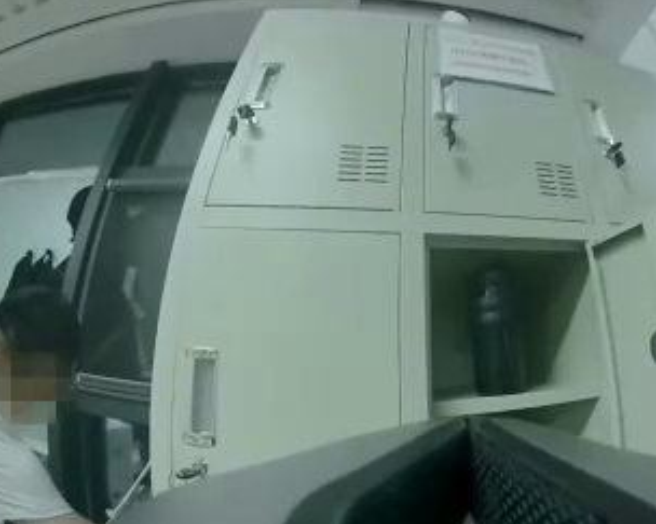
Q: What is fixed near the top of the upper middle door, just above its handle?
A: A white paper sign
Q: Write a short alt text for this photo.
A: A bank of pale metal lockers with one door open, and a person at the left edge.
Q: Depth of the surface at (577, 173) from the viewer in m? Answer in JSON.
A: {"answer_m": 0.407}
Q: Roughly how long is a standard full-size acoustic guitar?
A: About one metre
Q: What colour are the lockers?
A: Pale greenish grey
